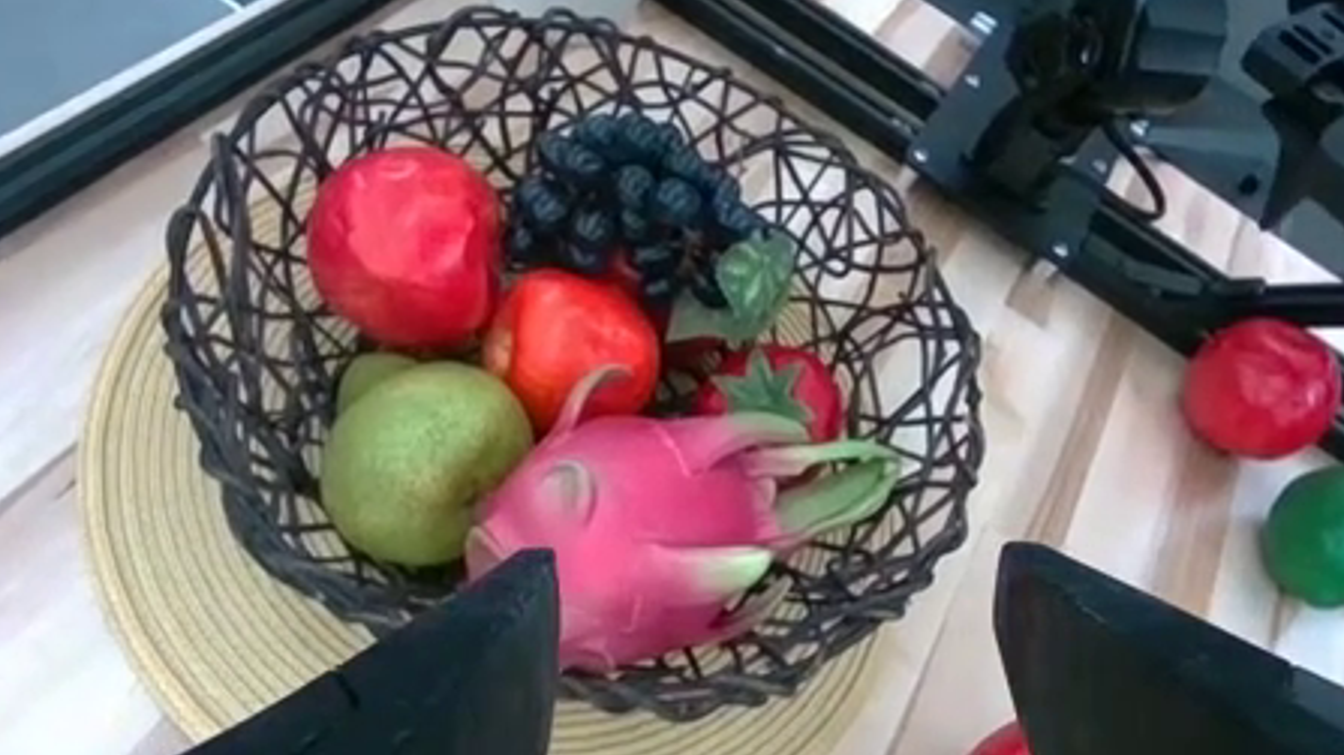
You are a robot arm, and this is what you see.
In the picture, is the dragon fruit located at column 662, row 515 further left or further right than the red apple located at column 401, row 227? right
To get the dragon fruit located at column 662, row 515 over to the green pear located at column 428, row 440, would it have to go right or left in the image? left
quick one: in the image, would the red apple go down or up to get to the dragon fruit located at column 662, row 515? down
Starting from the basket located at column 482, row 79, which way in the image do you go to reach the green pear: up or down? down
